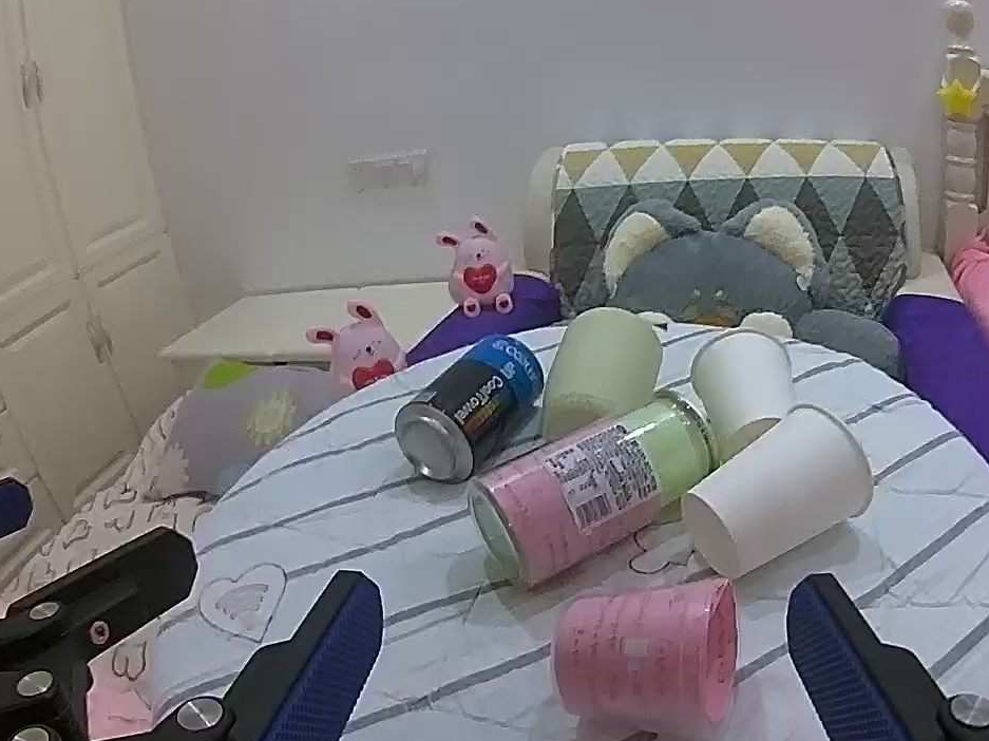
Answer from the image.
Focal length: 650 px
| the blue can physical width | 6.4 cm |
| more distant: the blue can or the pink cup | The blue can |
